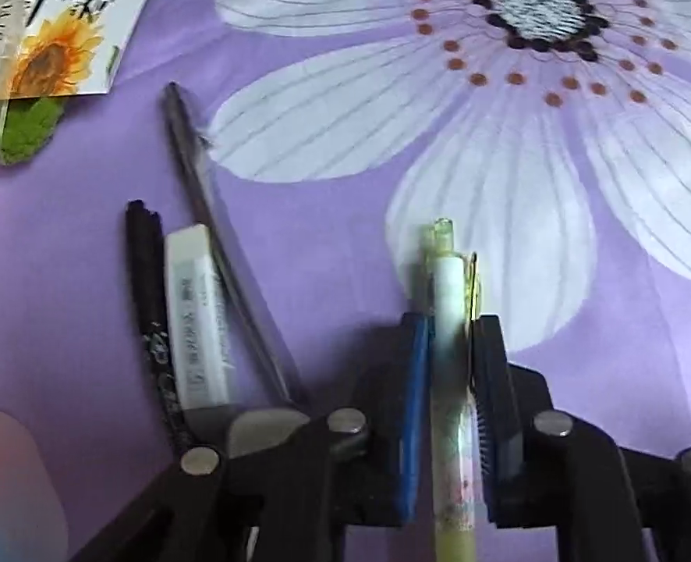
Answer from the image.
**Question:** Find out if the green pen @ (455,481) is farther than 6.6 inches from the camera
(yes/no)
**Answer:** No

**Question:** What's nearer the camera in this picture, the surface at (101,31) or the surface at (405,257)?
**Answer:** The surface at (405,257)

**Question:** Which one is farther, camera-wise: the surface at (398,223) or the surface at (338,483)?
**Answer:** The surface at (398,223)

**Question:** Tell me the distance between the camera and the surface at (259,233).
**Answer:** 5.9 inches

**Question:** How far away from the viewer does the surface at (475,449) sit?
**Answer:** 4.6 inches

